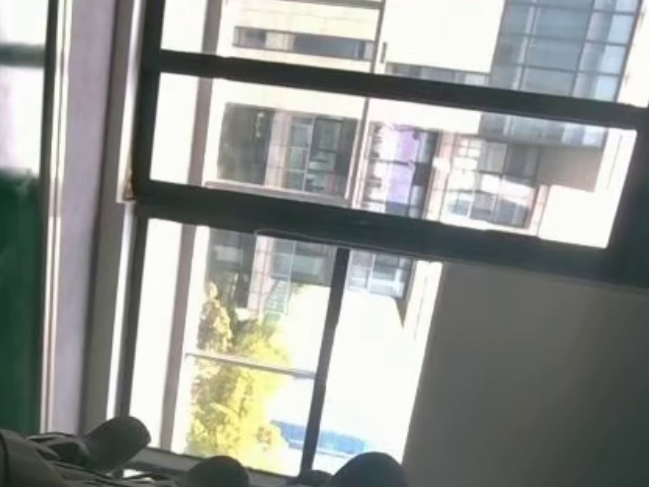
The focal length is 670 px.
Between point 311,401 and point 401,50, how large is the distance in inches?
52.70

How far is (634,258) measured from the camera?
2.362 metres

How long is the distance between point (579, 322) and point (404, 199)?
2.341 feet

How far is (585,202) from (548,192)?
121 millimetres

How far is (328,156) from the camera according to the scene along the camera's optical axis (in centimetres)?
255.1

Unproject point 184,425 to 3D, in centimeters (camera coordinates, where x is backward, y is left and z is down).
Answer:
(-272.7, 58.6, 76.5)

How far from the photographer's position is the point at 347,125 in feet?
8.321

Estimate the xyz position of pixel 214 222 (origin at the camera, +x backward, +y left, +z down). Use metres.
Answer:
(-2.624, 0.436, -0.081)

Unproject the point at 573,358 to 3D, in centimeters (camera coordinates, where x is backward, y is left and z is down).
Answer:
(-234.6, -81.3, 38.7)

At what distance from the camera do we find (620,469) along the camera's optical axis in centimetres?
233.4

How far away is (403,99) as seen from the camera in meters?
2.495

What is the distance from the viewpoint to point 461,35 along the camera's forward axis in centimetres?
243.8

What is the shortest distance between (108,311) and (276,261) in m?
0.686

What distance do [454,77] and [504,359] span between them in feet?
3.225

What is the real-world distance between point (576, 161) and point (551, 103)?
0.210m

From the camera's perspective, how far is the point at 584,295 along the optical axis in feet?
7.682

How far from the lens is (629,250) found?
2362mm

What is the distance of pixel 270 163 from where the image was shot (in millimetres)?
2588
